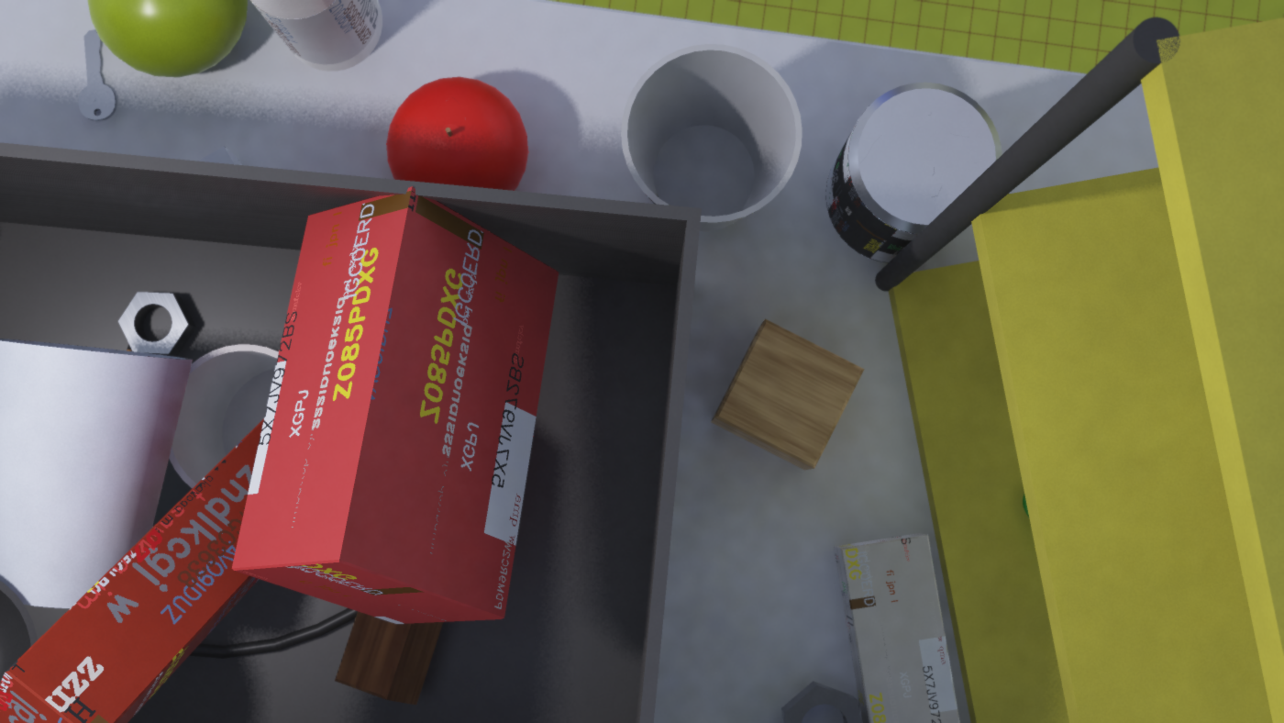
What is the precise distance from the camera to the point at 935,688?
0.86m

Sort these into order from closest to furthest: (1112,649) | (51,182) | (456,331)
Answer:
(1112,649), (456,331), (51,182)

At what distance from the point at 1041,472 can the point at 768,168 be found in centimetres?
27.6

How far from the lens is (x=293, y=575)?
26.42 inches

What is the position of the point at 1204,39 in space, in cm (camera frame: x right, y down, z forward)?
(14.3, -8.2, 42.9)

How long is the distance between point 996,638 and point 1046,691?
0.04m

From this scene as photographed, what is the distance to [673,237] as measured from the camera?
73.9cm

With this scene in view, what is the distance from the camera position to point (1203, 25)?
5.959 ft

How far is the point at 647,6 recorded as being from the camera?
5.968 feet

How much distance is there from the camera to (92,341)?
0.91m

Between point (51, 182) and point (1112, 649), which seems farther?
point (51, 182)

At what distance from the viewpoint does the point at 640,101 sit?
82.0 centimetres

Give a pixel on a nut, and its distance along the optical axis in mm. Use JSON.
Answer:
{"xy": [138, 315], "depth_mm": 894}

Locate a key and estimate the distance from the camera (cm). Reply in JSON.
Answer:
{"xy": [96, 85], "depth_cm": 91.6}

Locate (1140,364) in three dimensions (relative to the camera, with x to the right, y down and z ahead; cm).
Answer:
(19.4, 0.1, 65.5)

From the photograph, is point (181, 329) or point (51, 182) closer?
point (51, 182)

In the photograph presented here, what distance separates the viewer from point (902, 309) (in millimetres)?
891

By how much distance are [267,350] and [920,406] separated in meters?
0.34

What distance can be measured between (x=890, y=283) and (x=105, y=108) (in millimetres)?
433
